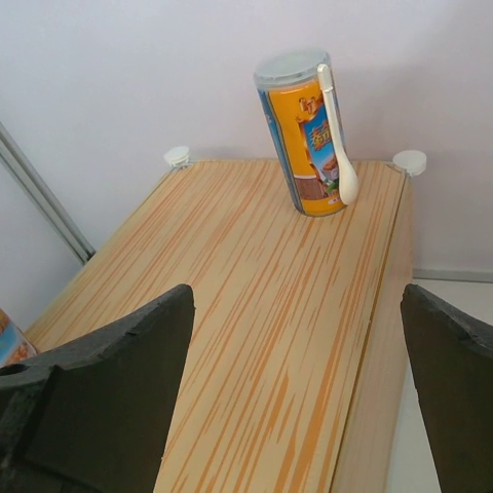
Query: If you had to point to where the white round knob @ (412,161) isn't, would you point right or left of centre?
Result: Left
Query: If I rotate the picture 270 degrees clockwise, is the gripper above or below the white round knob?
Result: Below
